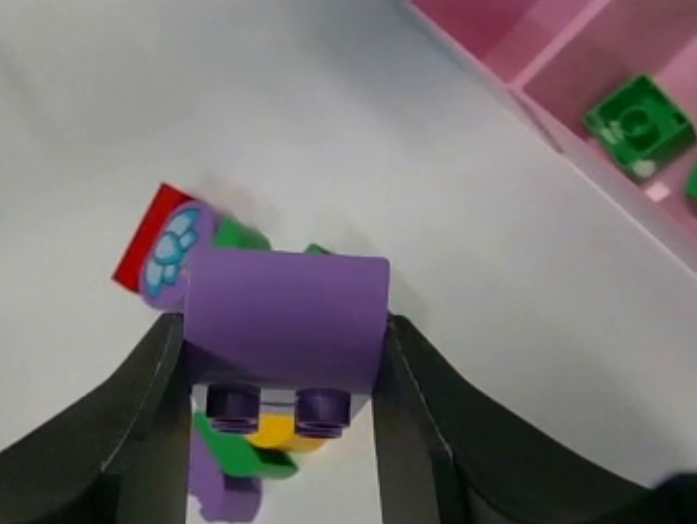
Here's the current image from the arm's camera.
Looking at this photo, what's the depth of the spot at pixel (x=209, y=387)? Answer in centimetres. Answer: 14.1
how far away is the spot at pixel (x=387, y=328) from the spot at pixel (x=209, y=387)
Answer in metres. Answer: 0.032
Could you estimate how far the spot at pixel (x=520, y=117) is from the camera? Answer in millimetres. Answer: 373
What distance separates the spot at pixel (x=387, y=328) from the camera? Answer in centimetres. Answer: 13.5
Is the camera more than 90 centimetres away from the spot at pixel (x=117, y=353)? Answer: No.
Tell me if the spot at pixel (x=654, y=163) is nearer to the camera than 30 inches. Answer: Yes.
